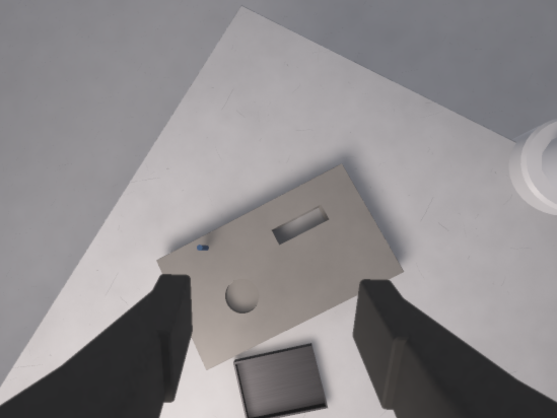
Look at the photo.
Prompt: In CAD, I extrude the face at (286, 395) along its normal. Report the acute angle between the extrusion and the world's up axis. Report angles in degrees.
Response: roughly 0°

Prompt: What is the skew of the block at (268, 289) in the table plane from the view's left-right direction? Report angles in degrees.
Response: roughly 28°

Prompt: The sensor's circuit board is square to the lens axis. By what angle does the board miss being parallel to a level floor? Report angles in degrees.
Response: roughly 7°

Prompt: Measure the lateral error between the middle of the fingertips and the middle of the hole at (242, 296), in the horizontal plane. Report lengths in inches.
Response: roughly 1.7 inches

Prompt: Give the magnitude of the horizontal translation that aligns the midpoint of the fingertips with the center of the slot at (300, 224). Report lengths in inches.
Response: roughly 1.8 inches

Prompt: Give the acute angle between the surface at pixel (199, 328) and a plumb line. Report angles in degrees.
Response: roughly 90°

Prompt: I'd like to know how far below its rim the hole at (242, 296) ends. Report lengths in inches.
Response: roughly 0.3 inches

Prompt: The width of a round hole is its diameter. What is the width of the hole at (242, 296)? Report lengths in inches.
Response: roughly 1.3 inches

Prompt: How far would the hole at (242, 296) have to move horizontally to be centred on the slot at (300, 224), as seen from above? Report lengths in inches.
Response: roughly 3.4 inches

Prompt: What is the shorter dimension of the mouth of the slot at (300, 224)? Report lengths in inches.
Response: roughly 0.6 inches

